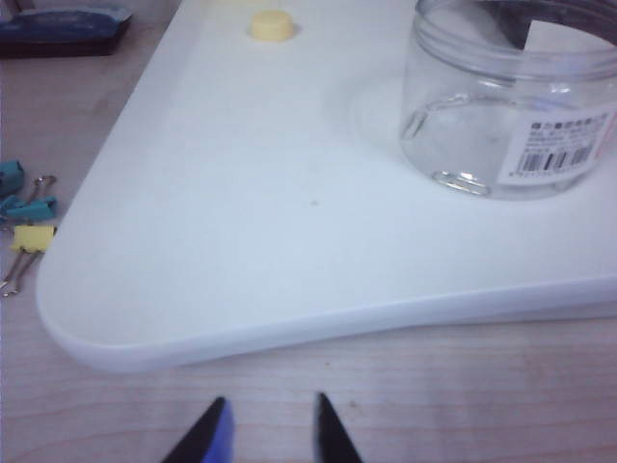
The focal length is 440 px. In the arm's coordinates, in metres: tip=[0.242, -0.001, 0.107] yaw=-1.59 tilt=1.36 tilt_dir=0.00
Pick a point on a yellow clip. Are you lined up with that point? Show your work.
Yellow clip: at (33, 238)
Where the gripper would land, going straight down: below the picture
Offset right in the picture ~ -0.175 m
Offset up in the picture ~ 0.155 m
Picture right, in the arm's axes = (cos(yaw), sin(yaw)) = (cos(-1.59), sin(-1.59)) = (-0.019, -1.000)
Picture up, in the arm's axes = (-sin(yaw), cos(yaw)) = (1.000, -0.019)
Move = offset right * picture right + offset up * picture up = -0.175 * (-0.019, -1.000) + 0.155 * (1.000, -0.019) = (0.158, 0.172) m
Target = tip + move = (0.242, -0.001) + (0.158, 0.172) = (0.400, 0.171) m
Distance to move = sqrt(0.158**2 + 0.172**2) = 0.234 m
Lined up (within 0.02 m)? 0.234 >= 0.02, so no
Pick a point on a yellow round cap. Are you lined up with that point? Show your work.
Yellow round cap: at (271, 24)
Where the gripper would land, going straight down: below the picture
Offset right in the picture ~ -0.031 m
Offset up in the picture ~ 0.308 m
Picture right, in the arm's axes = (cos(yaw), sin(yaw)) = (cos(-1.59), sin(-1.59)) = (-0.019, -1.000)
Picture up, in the arm's axes = (-sin(yaw), cos(yaw)) = (1.000, -0.019)
Move = offset right * picture right + offset up * picture up = -0.031 * (-0.019, -1.000) + 0.308 * (1.000, -0.019) = (0.309, 0.025) m
Target = tip + move = (0.242, -0.001) + (0.309, 0.025) = (0.551, 0.024) m
Distance to move = sqrt(0.309**2 + 0.025**2) = 0.310 m
Lined up (within 0.02 m)? 0.310 >= 0.02, so no
